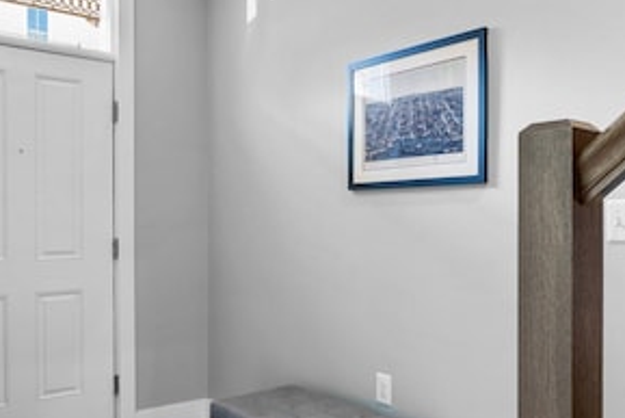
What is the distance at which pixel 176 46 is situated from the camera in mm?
3854

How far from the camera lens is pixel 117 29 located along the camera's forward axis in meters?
3.64

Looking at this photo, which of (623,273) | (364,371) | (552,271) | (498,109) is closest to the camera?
(552,271)

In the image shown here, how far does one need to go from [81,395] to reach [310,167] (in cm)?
166

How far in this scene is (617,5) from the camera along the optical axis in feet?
6.42

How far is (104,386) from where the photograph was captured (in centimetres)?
359

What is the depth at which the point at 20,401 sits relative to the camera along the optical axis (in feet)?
11.0

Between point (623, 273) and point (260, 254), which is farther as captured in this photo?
point (260, 254)

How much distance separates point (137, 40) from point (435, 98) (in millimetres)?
1885

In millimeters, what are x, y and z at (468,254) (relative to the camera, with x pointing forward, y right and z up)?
(2378, 556, -163)

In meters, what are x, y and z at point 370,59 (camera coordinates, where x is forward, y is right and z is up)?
(2.79, 0.24, 0.60)

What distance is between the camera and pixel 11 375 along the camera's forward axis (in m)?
3.34

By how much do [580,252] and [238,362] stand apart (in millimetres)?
2936

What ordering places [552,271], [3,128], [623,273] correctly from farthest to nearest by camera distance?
[3,128]
[623,273]
[552,271]

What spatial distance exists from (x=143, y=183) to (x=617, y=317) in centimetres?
258

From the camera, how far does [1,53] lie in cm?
332

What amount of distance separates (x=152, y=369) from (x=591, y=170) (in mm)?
3226

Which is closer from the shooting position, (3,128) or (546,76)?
(546,76)

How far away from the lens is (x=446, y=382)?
2443 mm

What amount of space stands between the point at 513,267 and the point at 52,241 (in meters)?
2.30

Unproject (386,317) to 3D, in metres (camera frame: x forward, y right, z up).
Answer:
(2.71, 0.30, -0.44)

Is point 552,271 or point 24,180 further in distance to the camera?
point 24,180

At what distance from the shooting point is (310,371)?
311cm
